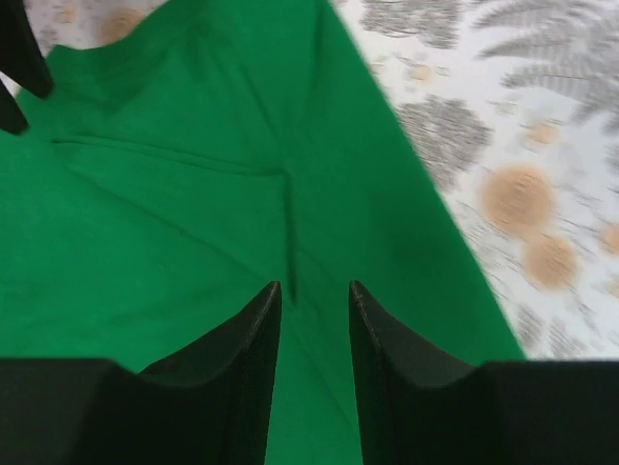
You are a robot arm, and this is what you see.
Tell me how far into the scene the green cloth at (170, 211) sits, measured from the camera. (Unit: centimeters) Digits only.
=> 28.1
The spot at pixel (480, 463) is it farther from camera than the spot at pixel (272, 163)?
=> no
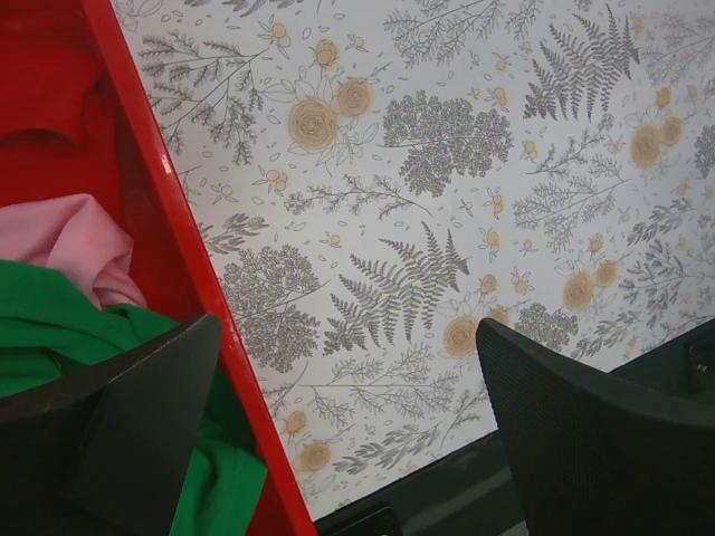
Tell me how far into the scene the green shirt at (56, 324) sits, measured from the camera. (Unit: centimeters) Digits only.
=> 21.7
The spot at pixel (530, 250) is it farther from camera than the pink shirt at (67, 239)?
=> yes
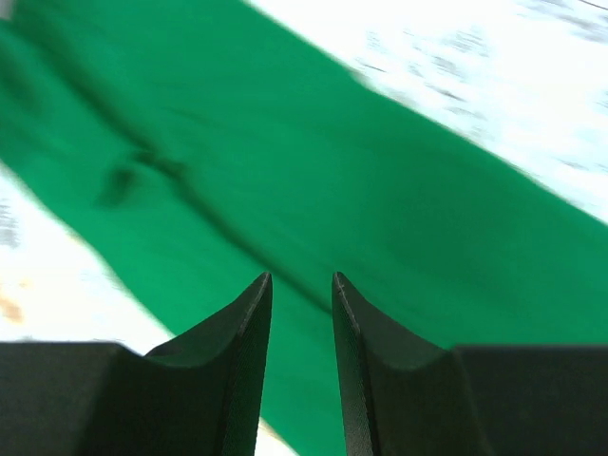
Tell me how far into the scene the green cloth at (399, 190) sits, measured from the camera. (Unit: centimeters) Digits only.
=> 22.9
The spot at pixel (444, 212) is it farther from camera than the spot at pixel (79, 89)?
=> no
